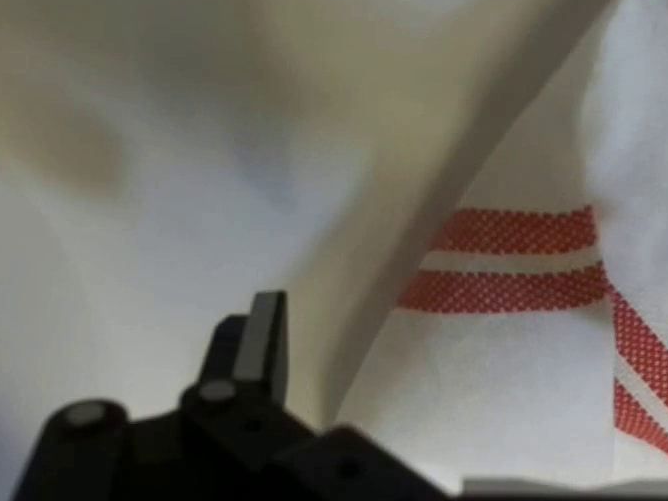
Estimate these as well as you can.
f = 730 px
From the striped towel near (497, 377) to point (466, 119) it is 7.0 centimeters.
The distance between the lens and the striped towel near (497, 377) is 19.7 centimeters.
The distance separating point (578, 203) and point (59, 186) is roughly 13.4 centimeters.
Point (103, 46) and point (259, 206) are 5.5 centimeters apart.
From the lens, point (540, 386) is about 19.8 centimeters away.
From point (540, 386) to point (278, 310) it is 8.7 centimeters.
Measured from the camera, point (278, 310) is 14.8 centimeters away.
